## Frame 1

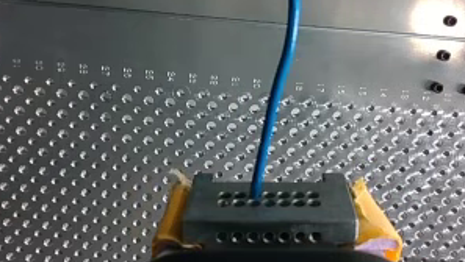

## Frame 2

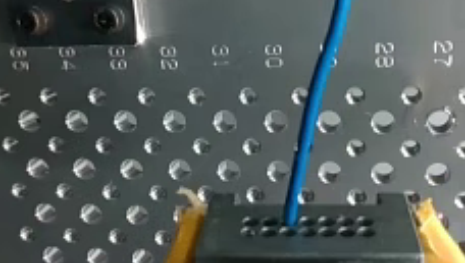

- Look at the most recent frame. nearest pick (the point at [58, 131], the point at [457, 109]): the point at [457, 109]
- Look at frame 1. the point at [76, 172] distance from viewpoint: 48 cm
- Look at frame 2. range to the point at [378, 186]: 23 cm
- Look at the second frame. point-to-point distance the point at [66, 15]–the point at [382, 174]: 13 cm
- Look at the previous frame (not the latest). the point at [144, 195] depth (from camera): 48 cm
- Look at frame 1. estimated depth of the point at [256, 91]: 44 cm
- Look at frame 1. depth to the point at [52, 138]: 47 cm
